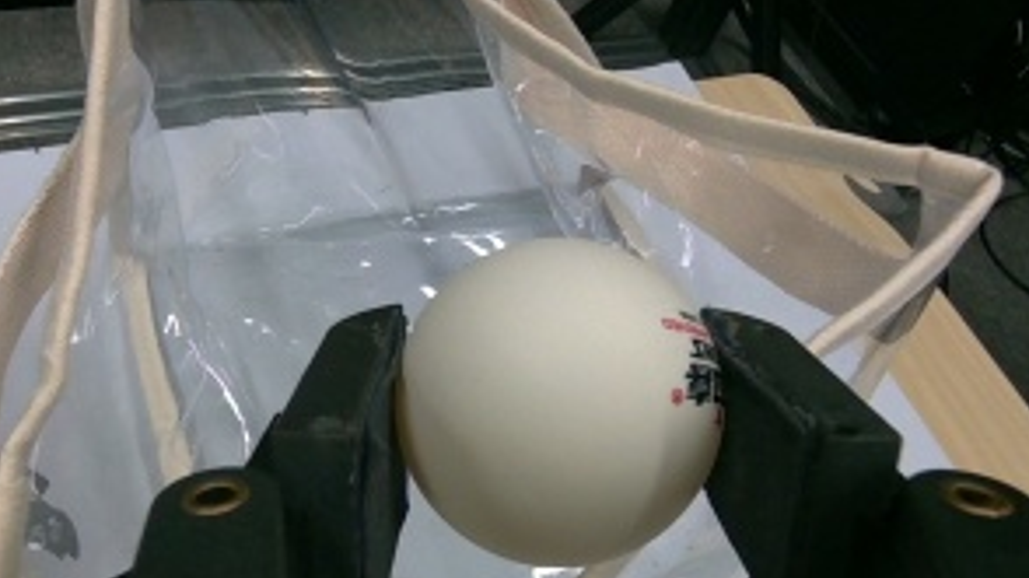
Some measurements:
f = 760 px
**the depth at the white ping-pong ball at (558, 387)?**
Around 84 millimeters.

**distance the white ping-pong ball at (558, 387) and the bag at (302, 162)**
320 millimeters or so.

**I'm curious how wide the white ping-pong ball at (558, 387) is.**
37 millimeters wide.

